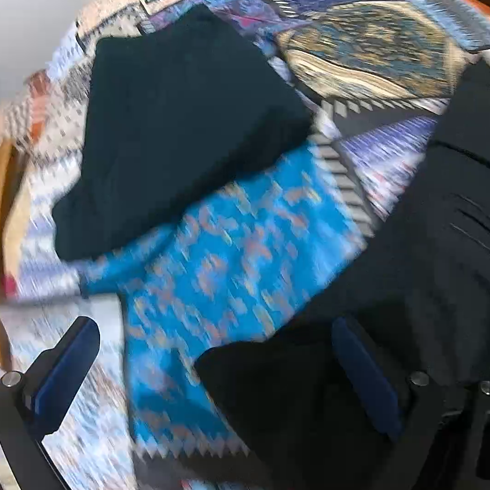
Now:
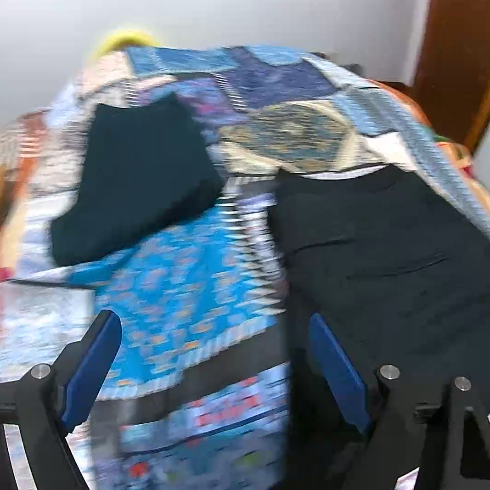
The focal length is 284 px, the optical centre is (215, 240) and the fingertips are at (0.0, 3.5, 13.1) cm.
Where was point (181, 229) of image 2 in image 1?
[249, 190]
